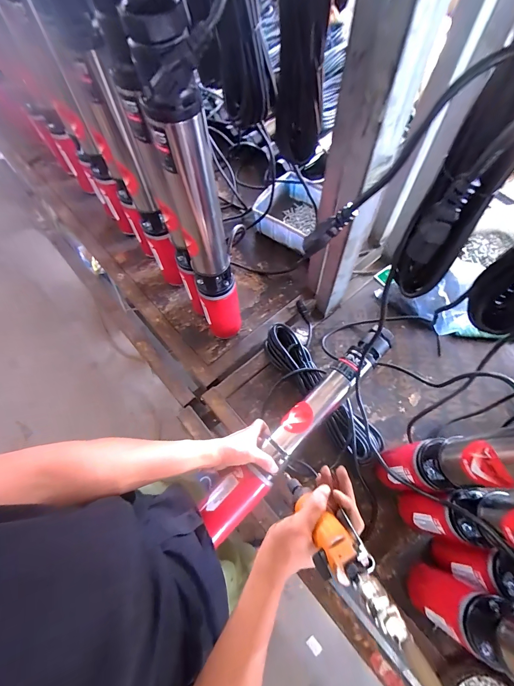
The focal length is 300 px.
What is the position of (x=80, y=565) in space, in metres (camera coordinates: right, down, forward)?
(-0.161, 0.205, 0.264)

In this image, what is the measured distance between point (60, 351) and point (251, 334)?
5.677 feet

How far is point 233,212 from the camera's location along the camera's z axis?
37.22 inches

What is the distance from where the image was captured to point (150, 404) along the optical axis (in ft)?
5.359

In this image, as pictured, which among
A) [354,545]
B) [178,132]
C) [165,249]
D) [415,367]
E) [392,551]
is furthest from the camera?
[165,249]

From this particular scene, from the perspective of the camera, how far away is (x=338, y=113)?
0.438 m

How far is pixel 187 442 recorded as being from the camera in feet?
1.607

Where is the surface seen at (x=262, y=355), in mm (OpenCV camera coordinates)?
(13, 34, 712)

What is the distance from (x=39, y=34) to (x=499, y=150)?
2.295 feet

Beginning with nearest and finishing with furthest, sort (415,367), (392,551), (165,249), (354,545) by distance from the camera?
(354,545), (392,551), (415,367), (165,249)

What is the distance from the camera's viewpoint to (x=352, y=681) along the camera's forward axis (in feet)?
3.375

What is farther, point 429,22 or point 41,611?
point 429,22

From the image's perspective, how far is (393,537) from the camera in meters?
0.549

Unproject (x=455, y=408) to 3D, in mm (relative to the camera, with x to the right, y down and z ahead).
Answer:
(426, 145, 642)

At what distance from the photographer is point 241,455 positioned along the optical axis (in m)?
0.515

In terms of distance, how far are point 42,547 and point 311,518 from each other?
0.263 meters

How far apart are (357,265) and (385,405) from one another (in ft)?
1.291

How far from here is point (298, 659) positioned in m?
1.083

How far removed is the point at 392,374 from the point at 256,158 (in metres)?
0.758

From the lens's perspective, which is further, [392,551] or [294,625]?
[294,625]

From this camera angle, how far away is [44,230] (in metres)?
0.906

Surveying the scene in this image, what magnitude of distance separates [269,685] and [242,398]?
1226 mm

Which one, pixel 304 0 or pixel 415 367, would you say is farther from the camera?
pixel 415 367
